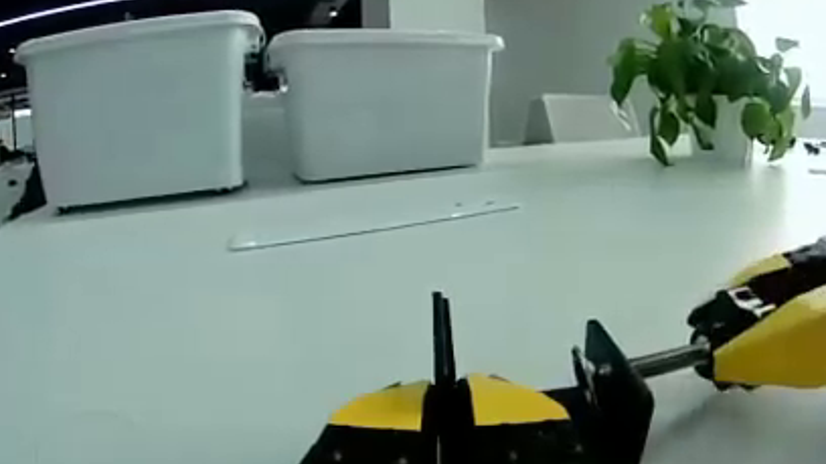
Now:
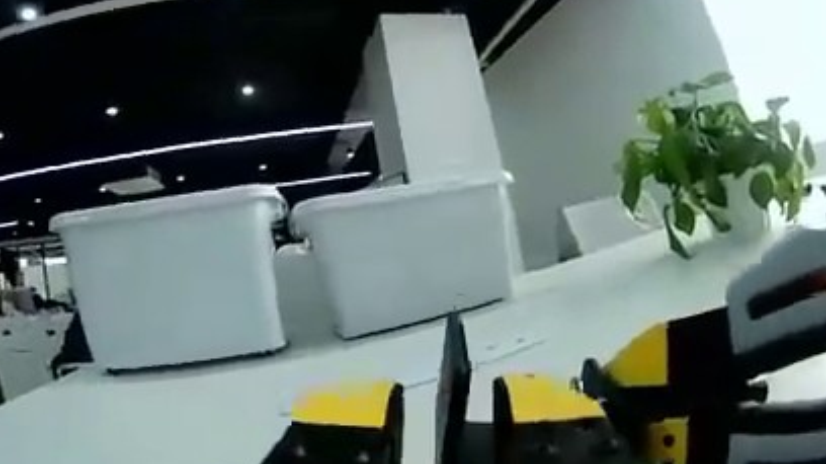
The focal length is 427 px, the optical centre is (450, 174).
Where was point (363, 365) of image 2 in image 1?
[322, 211]
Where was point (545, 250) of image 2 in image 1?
[514, 135]
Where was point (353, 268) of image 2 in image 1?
[325, 109]
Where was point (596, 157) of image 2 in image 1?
[586, 58]
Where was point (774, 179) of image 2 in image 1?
[766, 114]
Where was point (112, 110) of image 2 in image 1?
out of view
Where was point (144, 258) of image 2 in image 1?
[110, 86]
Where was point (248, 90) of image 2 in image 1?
out of view
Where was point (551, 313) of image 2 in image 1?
[523, 185]
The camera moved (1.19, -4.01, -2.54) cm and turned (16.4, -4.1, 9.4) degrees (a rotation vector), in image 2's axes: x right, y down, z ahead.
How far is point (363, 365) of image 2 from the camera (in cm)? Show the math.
In image 1: (322, 211)
Lens distortion: too large to triangulate
Depth ≈ 49.8 cm
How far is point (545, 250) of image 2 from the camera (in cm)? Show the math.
In image 1: (514, 135)
Lens distortion: small
With the camera's turn undone = (514, 135) rotated by (-16.4, 4.1, -9.4) degrees = (549, 245)
Parallax in y = 245 − 250 = -5 px, too small to triangulate
Depth ≈ 395.2 cm
